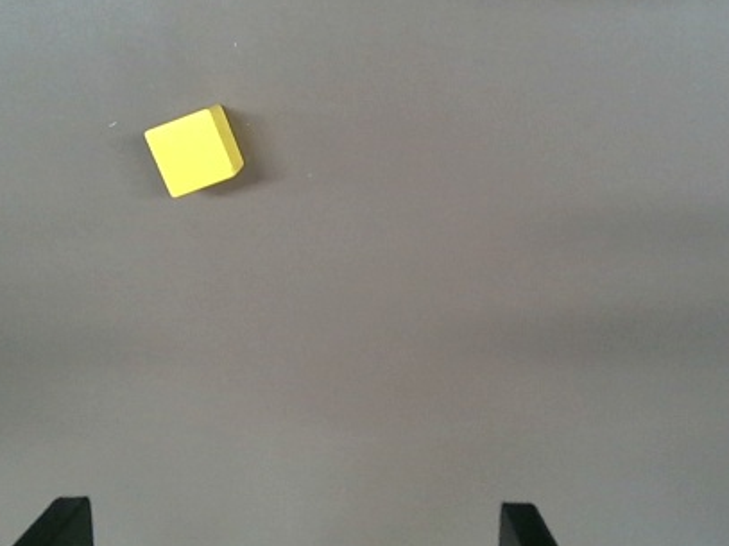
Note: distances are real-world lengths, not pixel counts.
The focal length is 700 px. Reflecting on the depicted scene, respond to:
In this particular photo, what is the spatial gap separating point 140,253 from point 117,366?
104mm

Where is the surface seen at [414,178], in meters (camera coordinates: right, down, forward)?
(0.038, -0.072, 0.529)

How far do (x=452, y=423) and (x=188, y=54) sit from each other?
36.5cm

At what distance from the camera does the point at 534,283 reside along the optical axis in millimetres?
555

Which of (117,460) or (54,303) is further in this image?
(117,460)

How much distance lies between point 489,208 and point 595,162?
0.09 meters

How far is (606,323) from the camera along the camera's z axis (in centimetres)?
56.5

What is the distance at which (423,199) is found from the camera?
53.5 centimetres

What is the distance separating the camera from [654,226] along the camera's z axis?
540 millimetres

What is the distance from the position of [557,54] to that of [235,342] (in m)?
0.34

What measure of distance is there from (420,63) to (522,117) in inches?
3.37

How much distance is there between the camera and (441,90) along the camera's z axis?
50.9cm

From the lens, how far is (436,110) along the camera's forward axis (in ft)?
1.69

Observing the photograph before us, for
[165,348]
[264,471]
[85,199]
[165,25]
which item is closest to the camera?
[165,25]

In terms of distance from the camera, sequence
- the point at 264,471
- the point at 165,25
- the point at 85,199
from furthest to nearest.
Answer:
the point at 264,471
the point at 85,199
the point at 165,25

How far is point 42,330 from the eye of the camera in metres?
0.57

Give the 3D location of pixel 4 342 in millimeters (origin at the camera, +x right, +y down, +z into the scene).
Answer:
(-304, 59, 575)

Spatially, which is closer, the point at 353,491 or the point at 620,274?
the point at 620,274

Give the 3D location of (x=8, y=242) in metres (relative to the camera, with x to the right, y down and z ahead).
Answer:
(-0.286, -0.025, 0.547)

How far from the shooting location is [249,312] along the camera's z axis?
0.56 metres

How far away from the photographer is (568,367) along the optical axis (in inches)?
22.75

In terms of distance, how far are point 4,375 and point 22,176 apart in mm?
177

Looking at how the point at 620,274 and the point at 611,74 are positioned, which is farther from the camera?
the point at 620,274
